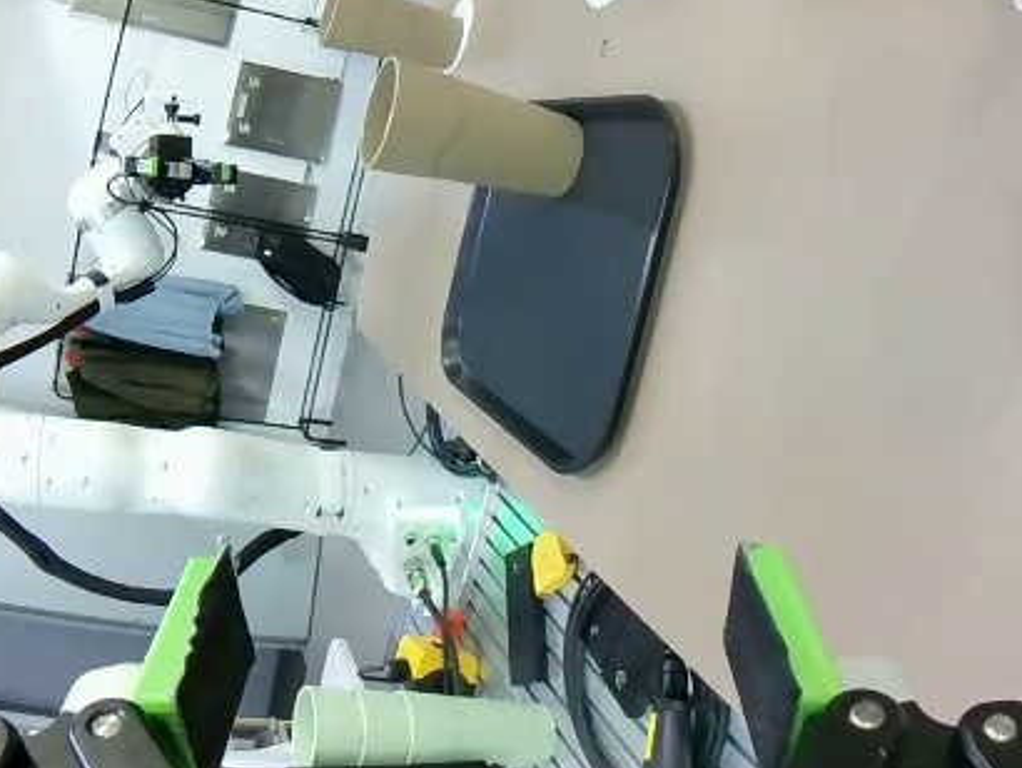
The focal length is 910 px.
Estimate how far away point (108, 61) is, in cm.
395.2
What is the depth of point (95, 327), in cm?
394.6
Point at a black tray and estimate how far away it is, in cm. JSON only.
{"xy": [554, 273], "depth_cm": 70.1}
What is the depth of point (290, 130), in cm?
429.5
